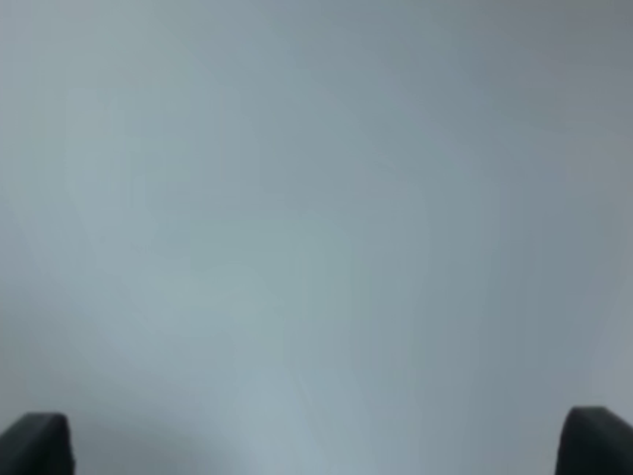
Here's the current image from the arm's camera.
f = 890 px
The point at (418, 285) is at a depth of 0.363 meters.
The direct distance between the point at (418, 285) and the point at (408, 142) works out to 0.058 meters.
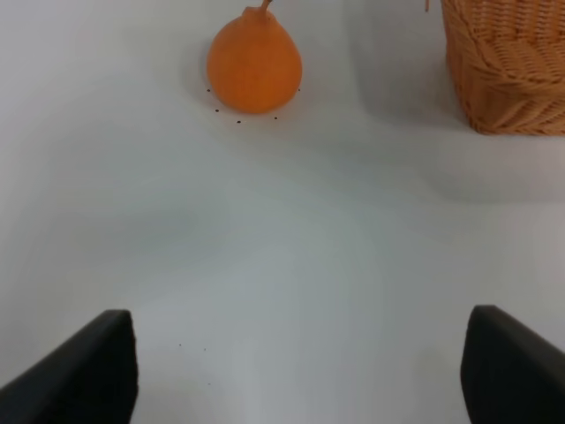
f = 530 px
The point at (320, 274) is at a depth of 0.401 meters.
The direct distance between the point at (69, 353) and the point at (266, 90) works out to 0.388 meters.
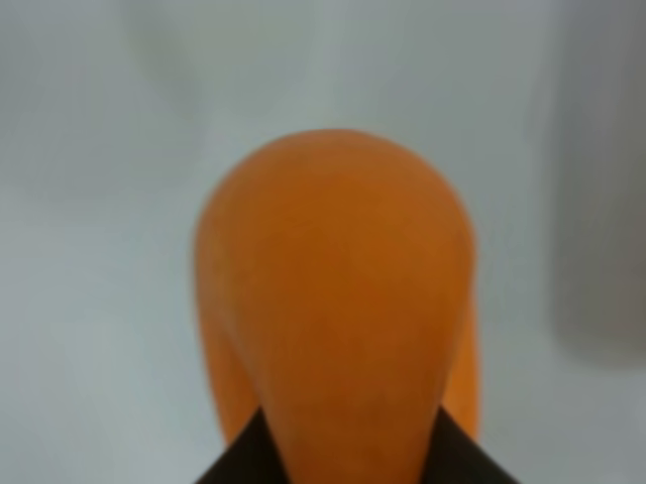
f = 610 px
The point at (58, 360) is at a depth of 0.244 meters.
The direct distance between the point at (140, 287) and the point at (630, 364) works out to 0.201 meters.
